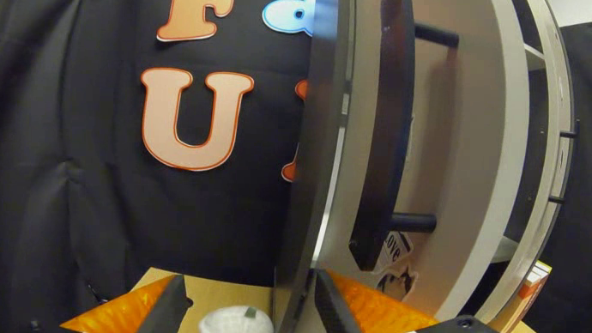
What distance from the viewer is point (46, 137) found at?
0.577 metres

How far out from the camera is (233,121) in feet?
2.423

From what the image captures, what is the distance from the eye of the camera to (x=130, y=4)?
0.654m

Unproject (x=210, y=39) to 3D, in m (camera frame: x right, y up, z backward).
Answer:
(-0.239, 0.425, -0.699)

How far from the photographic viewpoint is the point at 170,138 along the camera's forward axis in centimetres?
73.0

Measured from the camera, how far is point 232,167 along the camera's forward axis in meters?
0.757

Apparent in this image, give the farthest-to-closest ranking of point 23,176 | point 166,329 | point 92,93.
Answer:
point 92,93
point 23,176
point 166,329

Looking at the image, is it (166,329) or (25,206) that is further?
(25,206)

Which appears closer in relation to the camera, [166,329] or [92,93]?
[166,329]

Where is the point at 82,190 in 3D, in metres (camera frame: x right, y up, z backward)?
(-0.661, -0.095, -0.669)

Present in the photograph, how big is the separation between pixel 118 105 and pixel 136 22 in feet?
1.072

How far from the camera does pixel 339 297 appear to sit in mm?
118

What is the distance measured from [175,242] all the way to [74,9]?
1018 mm

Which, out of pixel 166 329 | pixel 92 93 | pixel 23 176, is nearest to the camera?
pixel 166 329

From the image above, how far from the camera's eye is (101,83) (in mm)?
678

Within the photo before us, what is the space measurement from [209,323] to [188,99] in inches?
25.54

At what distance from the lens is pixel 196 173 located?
750mm

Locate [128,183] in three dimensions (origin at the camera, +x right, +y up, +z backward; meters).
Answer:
(-0.516, -0.066, -0.736)

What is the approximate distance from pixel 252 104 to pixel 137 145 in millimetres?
379

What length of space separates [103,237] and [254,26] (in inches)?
35.50

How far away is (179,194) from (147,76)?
42.0 centimetres

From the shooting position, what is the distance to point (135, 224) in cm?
75.9
